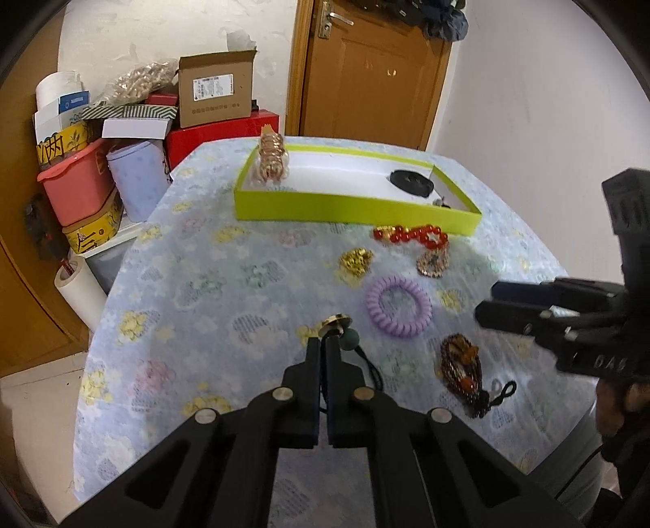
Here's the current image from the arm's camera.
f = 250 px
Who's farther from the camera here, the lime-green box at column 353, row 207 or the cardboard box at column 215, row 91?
The cardboard box is deeper.
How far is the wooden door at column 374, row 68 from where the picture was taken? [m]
The wooden door at column 374, row 68 sits about 0.826 metres away.
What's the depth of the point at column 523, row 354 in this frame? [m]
Roughly 0.158 metres from the viewpoint.
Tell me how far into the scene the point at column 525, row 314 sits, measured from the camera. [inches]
Close to 4.2 inches.
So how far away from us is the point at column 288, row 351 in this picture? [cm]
That's 14.9 centimetres.
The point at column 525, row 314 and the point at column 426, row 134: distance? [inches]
They're about 61.2 inches apart.
